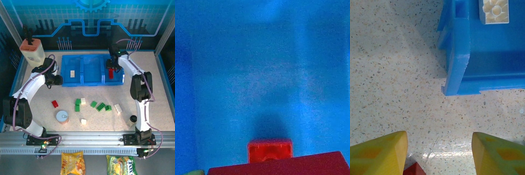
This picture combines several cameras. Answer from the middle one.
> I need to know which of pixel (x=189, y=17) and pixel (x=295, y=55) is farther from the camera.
pixel (x=295, y=55)
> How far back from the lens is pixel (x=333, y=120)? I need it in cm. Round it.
17 cm
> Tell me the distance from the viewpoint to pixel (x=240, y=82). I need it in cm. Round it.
17 cm
